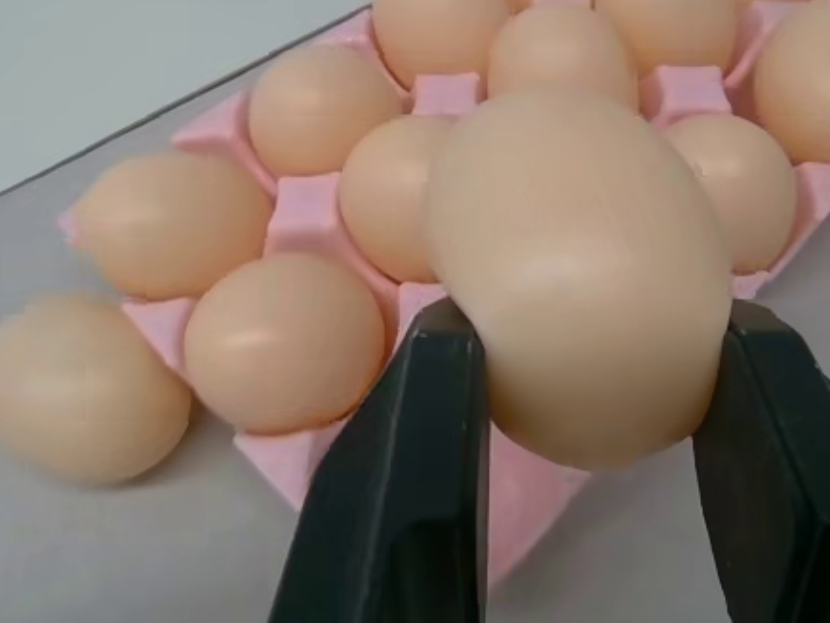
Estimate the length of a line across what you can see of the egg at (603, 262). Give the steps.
Physical span ≈ 3.4 cm
Edges: (471, 318), (716, 215)
Span in the image = √((716 − 471)² + (318 − 215)²) = 266 px
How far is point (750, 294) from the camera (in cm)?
16.7
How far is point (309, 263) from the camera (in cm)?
15.5
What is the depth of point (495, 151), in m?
0.10
